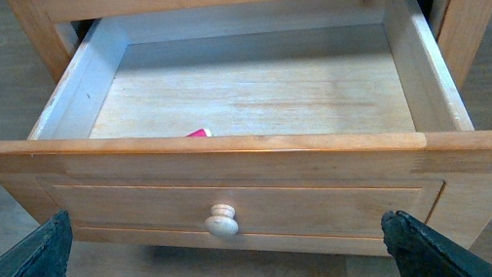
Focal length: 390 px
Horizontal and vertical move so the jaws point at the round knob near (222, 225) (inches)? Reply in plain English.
Adjust 0.6 inches to the right and 5.2 inches down.
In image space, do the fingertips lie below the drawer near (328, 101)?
Yes.
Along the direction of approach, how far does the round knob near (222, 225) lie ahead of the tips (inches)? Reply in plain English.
About 5.4 inches, forward only.
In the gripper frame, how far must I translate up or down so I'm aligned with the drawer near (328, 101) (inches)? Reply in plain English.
The up/down move of the end effector in its own frame that lines it up with the drawer near (328, 101) is 4.0 inches down.
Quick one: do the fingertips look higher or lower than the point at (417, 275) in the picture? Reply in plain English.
In the picture, the fingertips appear higher than the point at (417, 275).
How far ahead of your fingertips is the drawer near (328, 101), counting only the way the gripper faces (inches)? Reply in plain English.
Still 11.3 inches.
